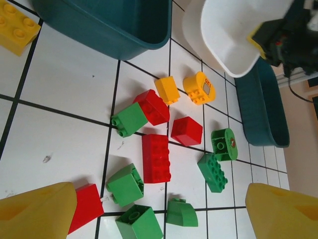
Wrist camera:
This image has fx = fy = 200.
How far is the red brick at column 90, row 206 from the end effector fingertips, in millimetres? A rough figure will do. Reply in plain English.
I estimate 129 millimetres.
how far r the fingers from the teal tray at column 115, row 30
(Unit: millimetres) A rough figure will do. Reply in plain English.
About 166 millimetres.
The white tray at column 233, row 45: left or right of the hand? Reply in plain English.
I'm going with right.
